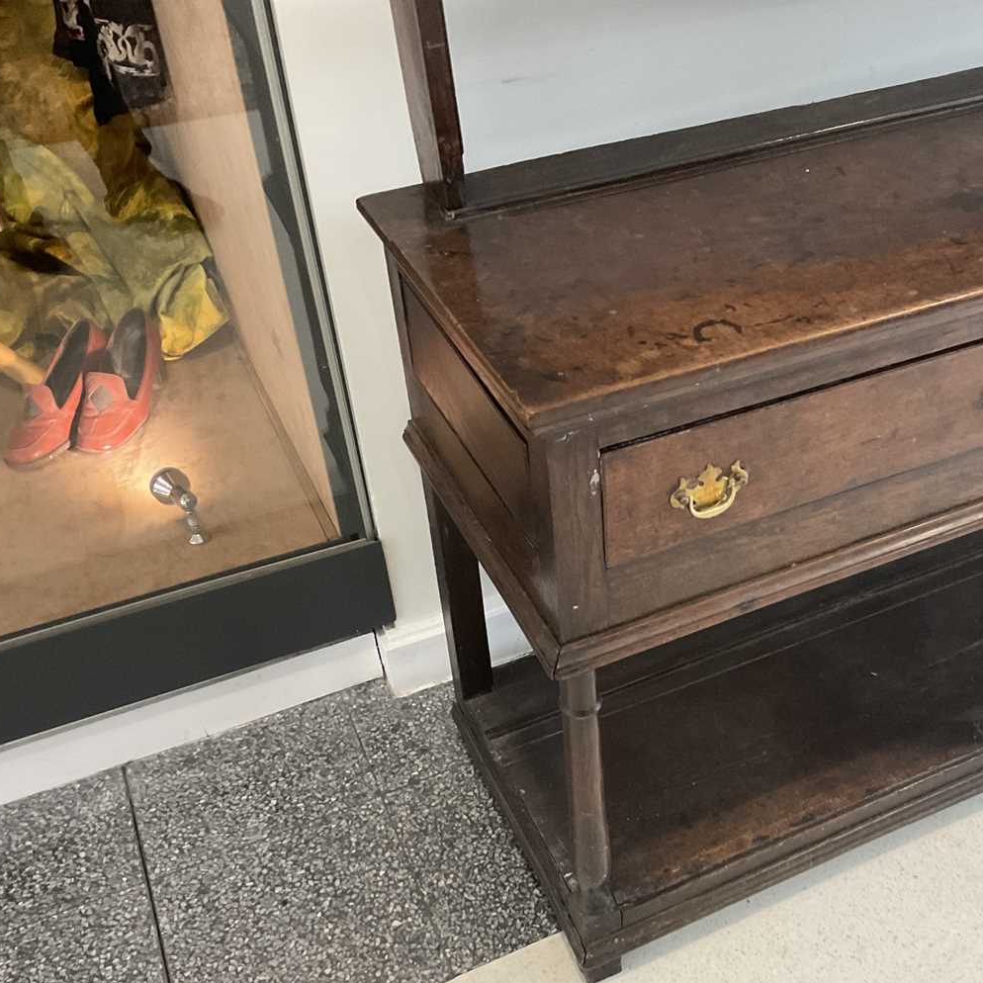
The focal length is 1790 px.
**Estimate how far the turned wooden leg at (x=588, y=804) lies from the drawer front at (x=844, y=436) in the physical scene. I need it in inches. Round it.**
Somewhere around 21 inches.

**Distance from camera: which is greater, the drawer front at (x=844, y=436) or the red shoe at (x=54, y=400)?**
It's the red shoe.

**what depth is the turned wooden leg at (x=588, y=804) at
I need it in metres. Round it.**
Roughly 2.07 metres from the viewpoint.

